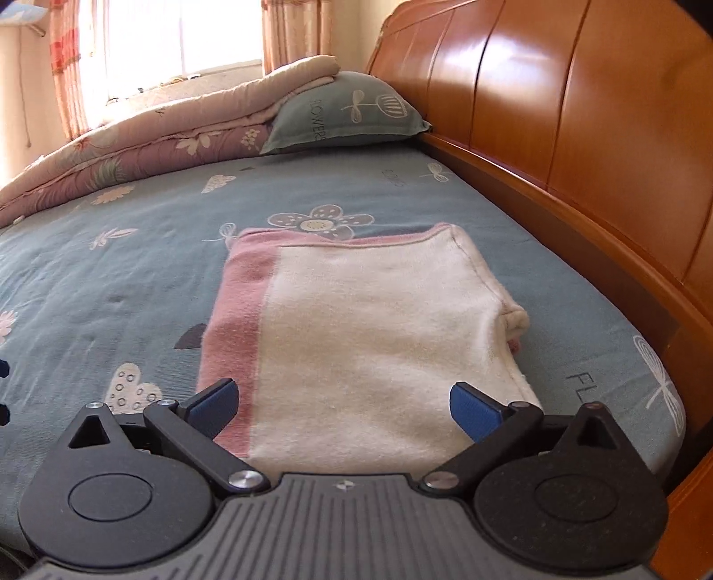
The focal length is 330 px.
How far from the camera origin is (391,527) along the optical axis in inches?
1.74

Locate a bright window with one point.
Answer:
[178,40]

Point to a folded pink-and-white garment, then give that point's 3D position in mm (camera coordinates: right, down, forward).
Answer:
(356, 338), at (8, 20, 216)

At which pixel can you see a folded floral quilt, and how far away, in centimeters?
(133, 151), 83.9 centimeters

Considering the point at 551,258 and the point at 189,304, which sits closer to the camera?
the point at 189,304

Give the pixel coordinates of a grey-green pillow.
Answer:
(348,116)

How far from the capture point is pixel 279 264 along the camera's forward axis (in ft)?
0.922

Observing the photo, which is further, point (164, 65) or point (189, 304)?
point (164, 65)

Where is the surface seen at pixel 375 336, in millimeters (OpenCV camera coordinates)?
(20, 19, 216)

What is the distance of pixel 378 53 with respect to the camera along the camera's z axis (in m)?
1.241

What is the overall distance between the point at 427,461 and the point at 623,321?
29.2 cm

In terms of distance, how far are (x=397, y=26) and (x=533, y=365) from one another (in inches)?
57.35

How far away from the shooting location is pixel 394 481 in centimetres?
5.6

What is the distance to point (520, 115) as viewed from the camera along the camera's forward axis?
425 mm

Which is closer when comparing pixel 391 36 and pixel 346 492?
pixel 346 492

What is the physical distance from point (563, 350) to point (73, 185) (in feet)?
4.474

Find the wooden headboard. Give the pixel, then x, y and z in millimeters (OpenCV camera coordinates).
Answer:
[579,133], at (308, -229, 312)

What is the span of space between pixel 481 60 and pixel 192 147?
2.726ft

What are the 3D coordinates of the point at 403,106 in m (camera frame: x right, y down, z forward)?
(0.160, -0.547, 0.781)

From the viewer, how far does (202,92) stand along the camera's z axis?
6.405 ft

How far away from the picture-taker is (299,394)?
0.619ft

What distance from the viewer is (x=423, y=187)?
59.2 cm
